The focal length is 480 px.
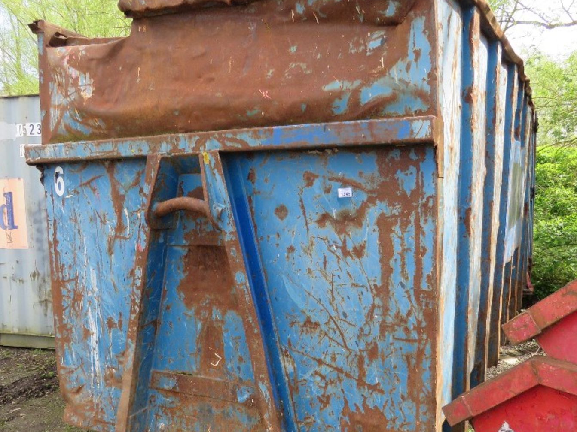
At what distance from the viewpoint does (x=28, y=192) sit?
5.15 metres

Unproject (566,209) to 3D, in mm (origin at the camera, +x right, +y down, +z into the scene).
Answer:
(6033, -147, 9977)

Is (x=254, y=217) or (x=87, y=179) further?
(x=87, y=179)

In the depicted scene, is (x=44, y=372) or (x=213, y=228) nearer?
(x=213, y=228)

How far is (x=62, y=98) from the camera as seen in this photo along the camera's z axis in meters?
2.64

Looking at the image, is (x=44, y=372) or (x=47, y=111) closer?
(x=47, y=111)

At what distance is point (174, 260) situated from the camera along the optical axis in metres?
2.33

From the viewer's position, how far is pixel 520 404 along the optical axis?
1703mm

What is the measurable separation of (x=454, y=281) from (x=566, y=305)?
61 centimetres

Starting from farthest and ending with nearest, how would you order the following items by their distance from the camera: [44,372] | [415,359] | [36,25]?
[44,372] > [36,25] > [415,359]

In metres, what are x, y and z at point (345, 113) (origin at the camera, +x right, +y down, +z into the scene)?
(0.23, -0.40, 1.86)

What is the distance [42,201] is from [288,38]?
13.4 ft

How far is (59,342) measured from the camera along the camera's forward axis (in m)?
2.78

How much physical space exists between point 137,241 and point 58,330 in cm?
93

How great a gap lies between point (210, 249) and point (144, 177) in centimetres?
49

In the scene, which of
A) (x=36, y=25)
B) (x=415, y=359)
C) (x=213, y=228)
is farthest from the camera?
(x=36, y=25)

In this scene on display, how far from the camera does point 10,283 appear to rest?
210 inches

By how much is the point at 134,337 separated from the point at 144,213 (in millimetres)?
598

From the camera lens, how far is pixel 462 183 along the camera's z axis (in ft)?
6.89

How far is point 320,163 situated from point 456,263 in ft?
2.56

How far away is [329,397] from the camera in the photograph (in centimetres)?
199

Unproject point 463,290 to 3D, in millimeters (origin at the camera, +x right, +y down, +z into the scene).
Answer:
(816, 349, 2158)

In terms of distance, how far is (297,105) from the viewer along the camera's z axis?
1946mm
